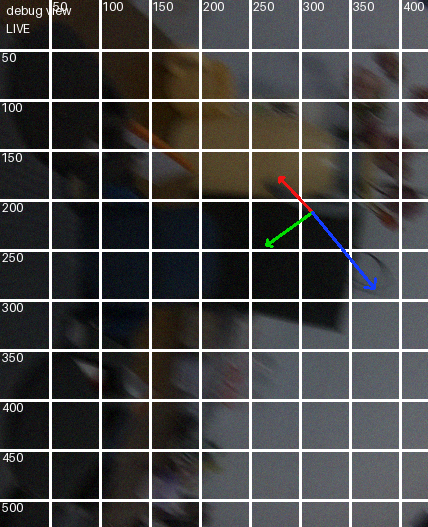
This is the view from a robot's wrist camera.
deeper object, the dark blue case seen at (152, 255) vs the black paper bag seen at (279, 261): the black paper bag
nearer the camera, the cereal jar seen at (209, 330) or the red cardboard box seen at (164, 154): the red cardboard box
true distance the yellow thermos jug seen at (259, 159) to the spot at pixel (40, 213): 32.4 centimeters
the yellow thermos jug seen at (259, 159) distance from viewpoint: 31.9 centimeters
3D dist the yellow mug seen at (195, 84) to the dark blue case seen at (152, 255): 30.6 centimeters
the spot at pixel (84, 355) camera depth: 6.3 centimeters
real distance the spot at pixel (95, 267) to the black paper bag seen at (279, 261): 40.2 centimeters
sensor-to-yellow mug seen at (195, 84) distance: 29.7 centimeters
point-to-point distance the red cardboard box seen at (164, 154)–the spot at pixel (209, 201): 25.7 centimeters
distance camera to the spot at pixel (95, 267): 11.7 centimeters
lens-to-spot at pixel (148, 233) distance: 13.6 centimeters
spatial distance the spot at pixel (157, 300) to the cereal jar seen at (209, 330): 39.2 centimeters
